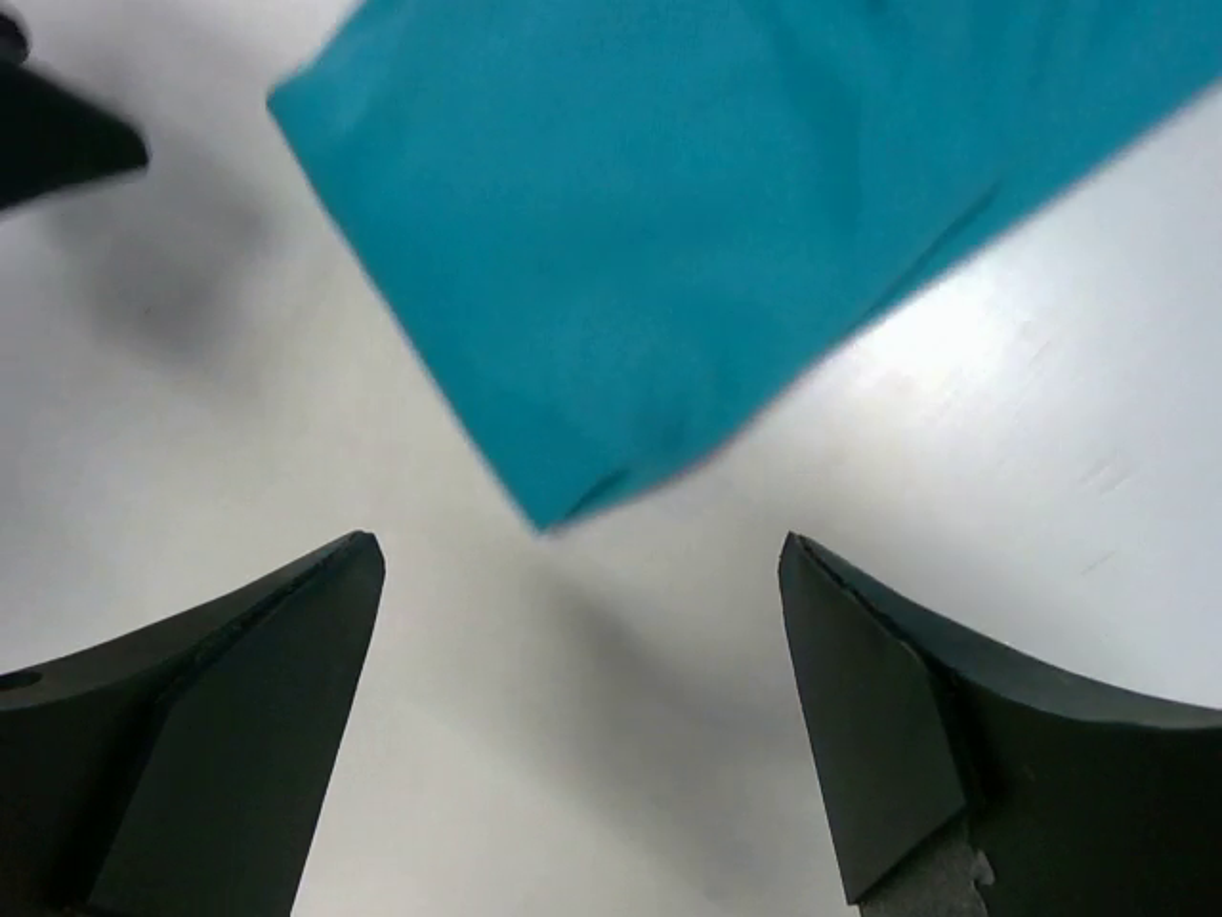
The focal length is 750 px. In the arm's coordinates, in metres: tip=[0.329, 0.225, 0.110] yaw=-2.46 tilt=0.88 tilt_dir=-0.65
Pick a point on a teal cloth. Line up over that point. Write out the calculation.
Teal cloth: pixel (617, 209)
Where the gripper would land: (675, 510)
Error right in the picture ≈ -0.012 m
Error up in the picture ≈ 0.088 m
Picture right, in the arm's axes = (cos(yaw), sin(yaw)) = (cos(-2.46), sin(-2.46)) = (-0.777, -0.630)
Picture up, in the arm's axes = (-sin(yaw), cos(yaw)) = (0.630, -0.777)
Move = error right × picture right + error up × picture up = -0.012 × (-0.777, -0.630) + 0.088 × (0.630, -0.777) = (0.065, -0.061) m
Target = tip + move = (0.329, 0.225) + (0.065, -0.061) = (0.394, 0.164) m
Distance to move = √(0.065² + (-0.061)²) = 0.089 m
Lined up to begin with (within 0.02 m)? 0.089 ≥ 0.02, so no
